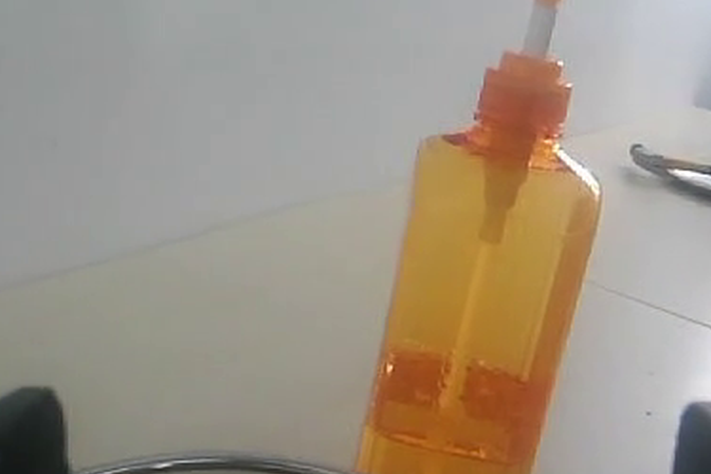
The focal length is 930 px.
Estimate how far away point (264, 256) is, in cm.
75.6
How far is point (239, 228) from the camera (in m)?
0.81
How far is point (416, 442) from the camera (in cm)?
38.9
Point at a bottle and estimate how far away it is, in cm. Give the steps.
Location: (503, 215)
Edges: (411, 205), (588, 255)
Span in the image = √((588 − 411)² + (255 − 205)²) = 184 px
Physical span ≈ 7.3 cm
Distance = focal length × physical span / span in the image = 930 × 7.3 / 184 = 36.9 cm
